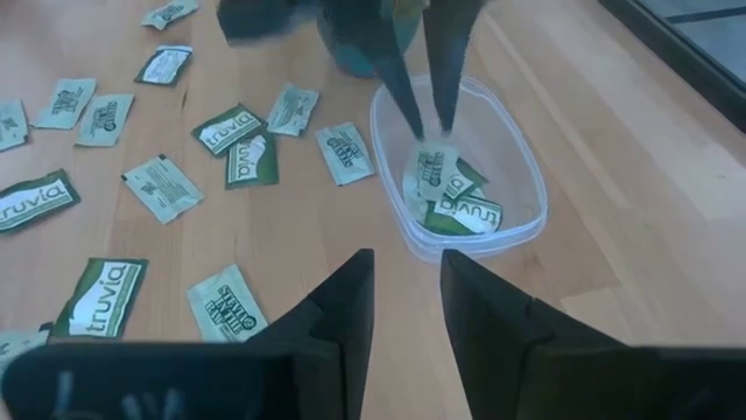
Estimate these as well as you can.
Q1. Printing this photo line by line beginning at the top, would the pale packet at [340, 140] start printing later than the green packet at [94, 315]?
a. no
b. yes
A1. a

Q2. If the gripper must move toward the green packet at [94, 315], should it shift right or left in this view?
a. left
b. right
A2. a

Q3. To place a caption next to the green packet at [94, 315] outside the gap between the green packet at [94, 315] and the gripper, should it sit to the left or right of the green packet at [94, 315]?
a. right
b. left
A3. b

